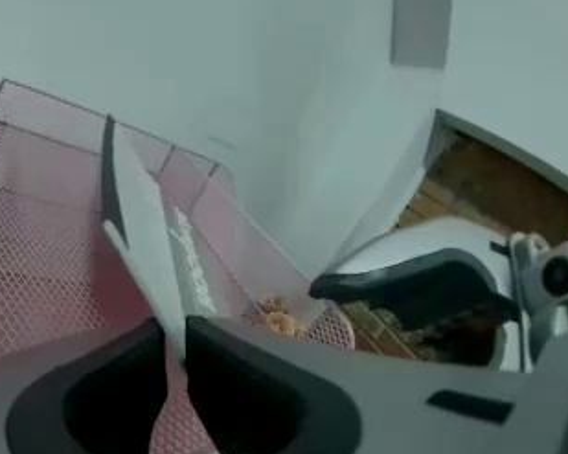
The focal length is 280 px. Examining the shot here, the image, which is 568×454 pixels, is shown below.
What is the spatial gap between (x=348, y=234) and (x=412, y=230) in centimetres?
57.5

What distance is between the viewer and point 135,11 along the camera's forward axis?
0.806ft

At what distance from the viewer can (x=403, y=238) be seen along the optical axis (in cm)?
15.0

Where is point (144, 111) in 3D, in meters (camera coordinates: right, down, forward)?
(-0.189, -0.165, 0.333)

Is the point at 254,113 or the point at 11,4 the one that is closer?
the point at 11,4

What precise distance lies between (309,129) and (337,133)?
0.115m

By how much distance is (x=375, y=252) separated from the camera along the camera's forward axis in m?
0.145

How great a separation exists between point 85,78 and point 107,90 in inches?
1.36

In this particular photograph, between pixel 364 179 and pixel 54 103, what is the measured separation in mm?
670

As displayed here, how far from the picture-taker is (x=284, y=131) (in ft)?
1.841

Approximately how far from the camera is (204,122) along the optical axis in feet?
1.367

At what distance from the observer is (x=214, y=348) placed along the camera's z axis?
8.7 cm

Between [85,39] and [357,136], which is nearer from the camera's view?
[85,39]

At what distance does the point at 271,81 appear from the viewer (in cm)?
46.6

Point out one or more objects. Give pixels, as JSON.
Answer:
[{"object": "thin white notebook", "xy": [140, 234]}]

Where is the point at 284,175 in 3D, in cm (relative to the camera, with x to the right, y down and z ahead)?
(0.3, -11.6, 64.3)

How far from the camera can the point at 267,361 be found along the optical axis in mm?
78
